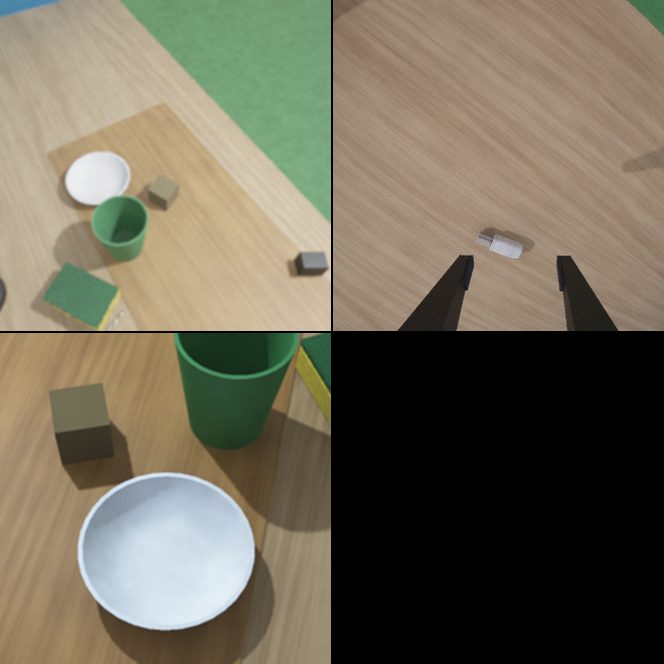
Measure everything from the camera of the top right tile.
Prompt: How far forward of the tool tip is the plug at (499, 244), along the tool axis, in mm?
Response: 90 mm

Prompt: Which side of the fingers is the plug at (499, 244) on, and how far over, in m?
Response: 0.020 m to the left

